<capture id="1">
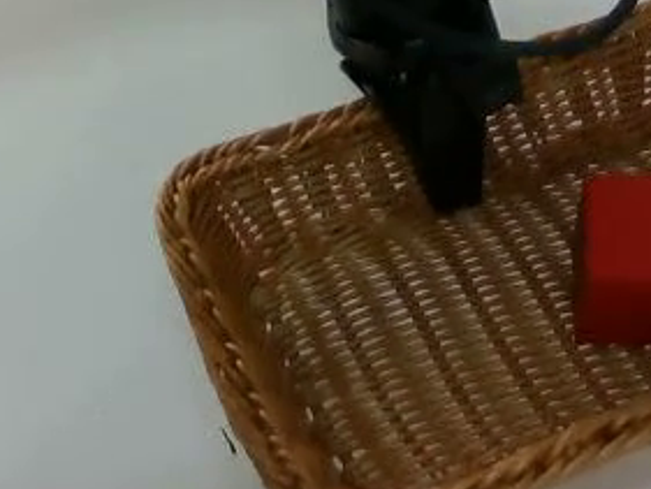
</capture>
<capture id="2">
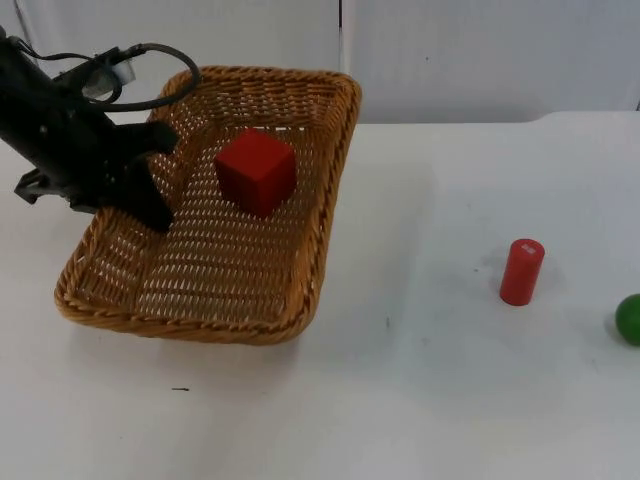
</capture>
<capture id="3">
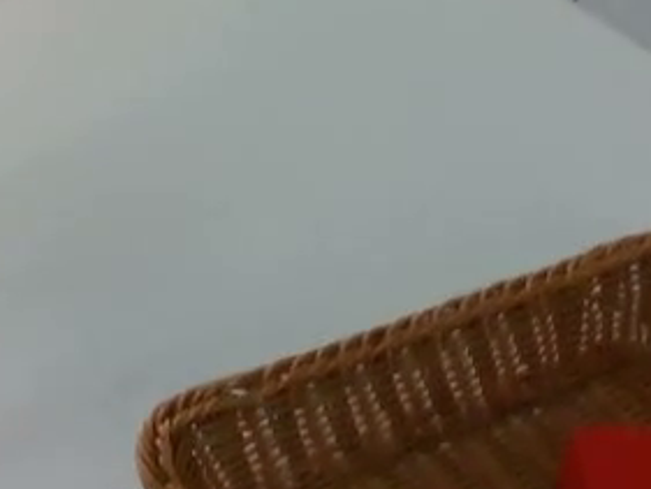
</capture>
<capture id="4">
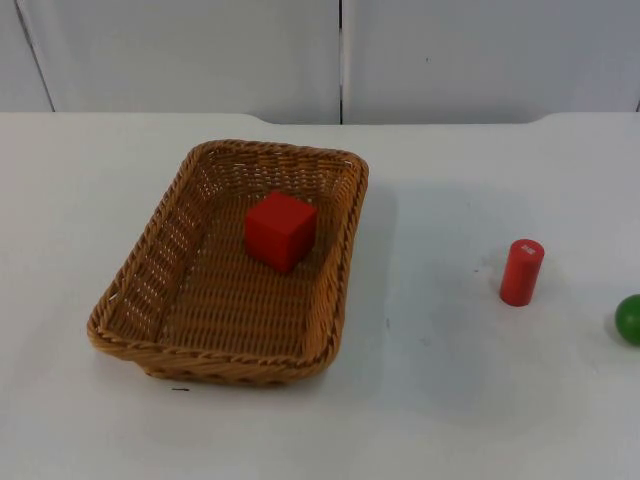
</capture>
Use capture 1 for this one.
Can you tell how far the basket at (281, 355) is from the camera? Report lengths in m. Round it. Close to 0.62 metres.
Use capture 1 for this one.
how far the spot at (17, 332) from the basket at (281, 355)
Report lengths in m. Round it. They're about 0.12 metres apart.
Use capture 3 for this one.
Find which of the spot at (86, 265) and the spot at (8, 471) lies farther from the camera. I think the spot at (86, 265).
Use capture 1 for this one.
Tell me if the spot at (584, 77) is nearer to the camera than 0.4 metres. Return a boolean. False
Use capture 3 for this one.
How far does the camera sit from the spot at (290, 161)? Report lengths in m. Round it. Somewhere near 0.80 metres.
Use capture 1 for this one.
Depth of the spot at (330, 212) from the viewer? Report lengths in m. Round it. It's about 0.66 metres away.
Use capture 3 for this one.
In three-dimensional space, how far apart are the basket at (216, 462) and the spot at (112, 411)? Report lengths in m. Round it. Best guess: 0.09 metres.
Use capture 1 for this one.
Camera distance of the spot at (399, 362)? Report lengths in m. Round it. It's 0.62 metres away.
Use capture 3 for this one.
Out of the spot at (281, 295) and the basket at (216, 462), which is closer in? Pretty sure it's the basket at (216, 462).
